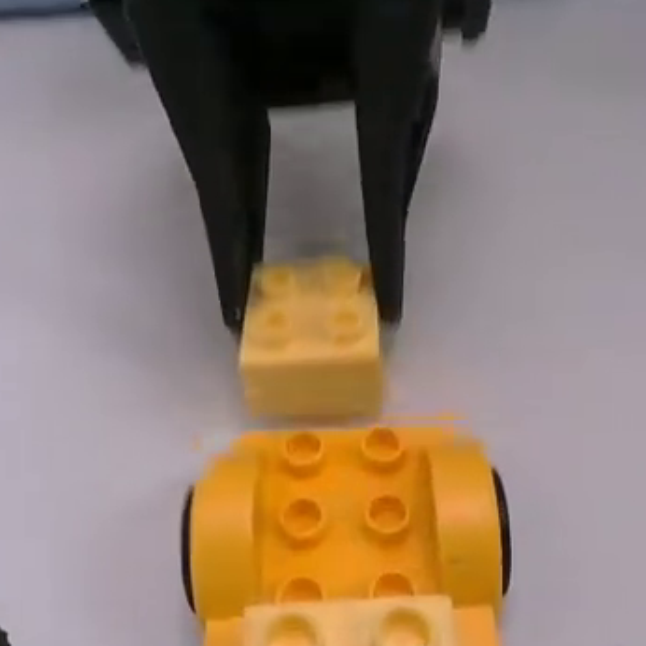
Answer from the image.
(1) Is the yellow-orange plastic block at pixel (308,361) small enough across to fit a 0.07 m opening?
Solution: yes
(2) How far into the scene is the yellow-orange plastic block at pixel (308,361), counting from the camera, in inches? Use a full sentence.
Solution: From the lens, the yellow-orange plastic block at pixel (308,361) is about 6.6 in away.
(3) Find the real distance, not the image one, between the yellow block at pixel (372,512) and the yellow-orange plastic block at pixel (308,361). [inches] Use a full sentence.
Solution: From the yellow block at pixel (372,512) to the yellow-orange plastic block at pixel (308,361) it is 1.7 in.
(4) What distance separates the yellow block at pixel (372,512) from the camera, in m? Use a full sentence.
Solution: Seen from the camera, the yellow block at pixel (372,512) lies at a depth of 0.142 m.
